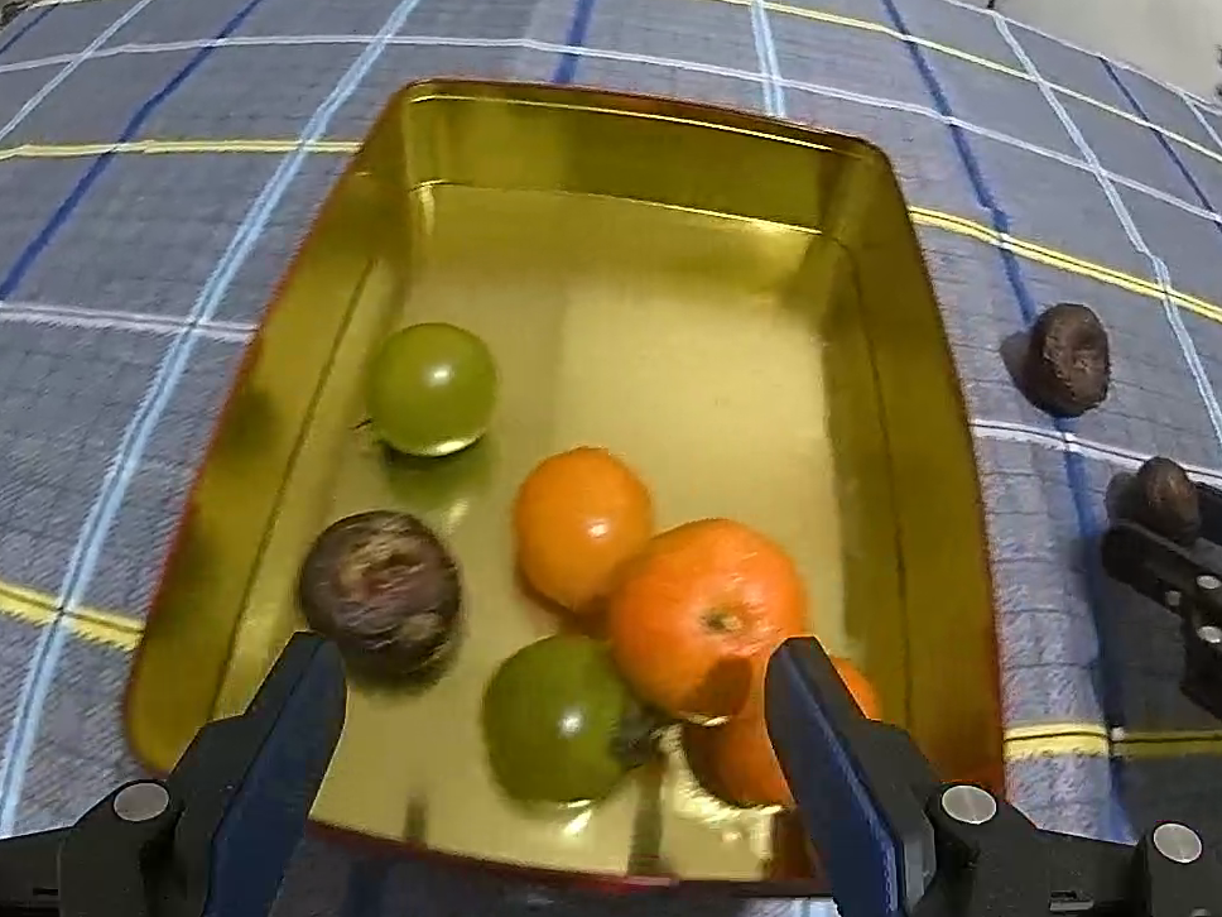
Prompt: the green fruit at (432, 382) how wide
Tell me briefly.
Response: Roughly 3.4 cm.

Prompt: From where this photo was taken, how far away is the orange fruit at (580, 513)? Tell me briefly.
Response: Estimated at 17.7 cm.

